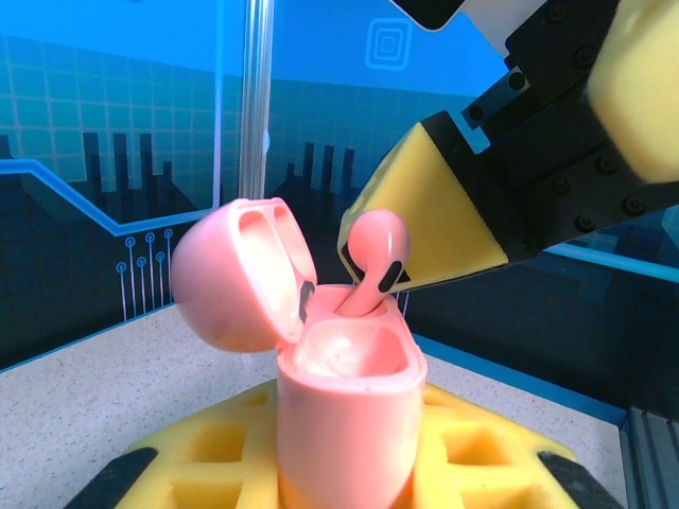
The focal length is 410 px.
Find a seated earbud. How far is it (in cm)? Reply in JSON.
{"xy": [378, 235], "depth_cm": 11.2}
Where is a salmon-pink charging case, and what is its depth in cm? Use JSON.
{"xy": [335, 405], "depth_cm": 5.9}
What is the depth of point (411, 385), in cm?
6.2
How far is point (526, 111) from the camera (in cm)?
14.7
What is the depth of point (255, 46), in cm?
75.6
